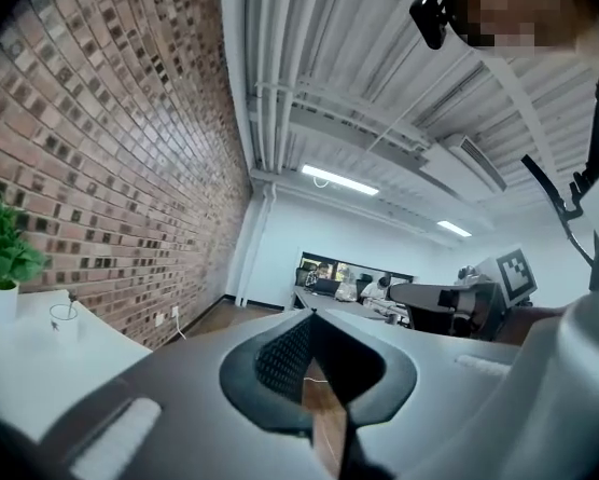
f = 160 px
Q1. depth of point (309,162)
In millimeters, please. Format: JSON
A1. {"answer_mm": 2929}

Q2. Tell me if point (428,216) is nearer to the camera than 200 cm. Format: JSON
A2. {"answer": false}

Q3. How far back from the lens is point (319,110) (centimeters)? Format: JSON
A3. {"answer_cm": 171.5}

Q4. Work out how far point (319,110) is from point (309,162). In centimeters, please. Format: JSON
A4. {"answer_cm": 122.4}

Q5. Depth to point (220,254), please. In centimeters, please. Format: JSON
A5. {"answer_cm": 239.4}

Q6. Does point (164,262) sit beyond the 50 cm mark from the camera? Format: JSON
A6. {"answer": true}

